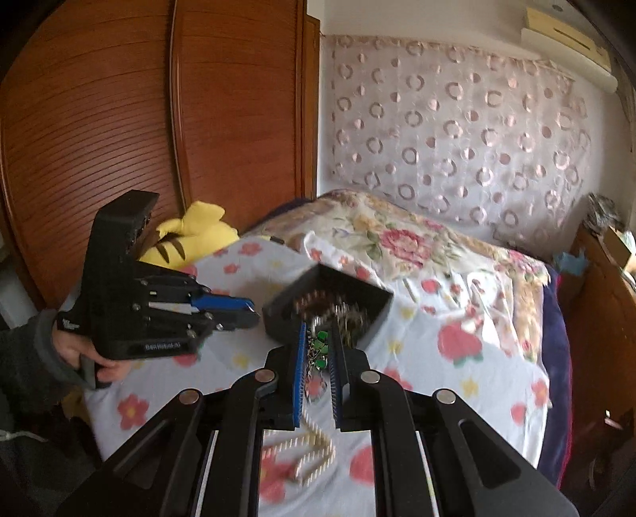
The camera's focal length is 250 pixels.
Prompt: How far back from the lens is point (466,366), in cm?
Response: Its depth is about 27.7 cm.

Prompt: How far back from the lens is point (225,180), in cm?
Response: Its depth is about 96.0 cm.

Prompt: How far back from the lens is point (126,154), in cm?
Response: Its depth is about 57.7 cm.

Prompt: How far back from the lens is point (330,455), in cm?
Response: Its depth is about 19.7 cm.

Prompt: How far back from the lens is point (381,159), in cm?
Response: Its depth is about 191.3 cm.

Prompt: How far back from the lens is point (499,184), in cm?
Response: Its depth is about 140.7 cm.

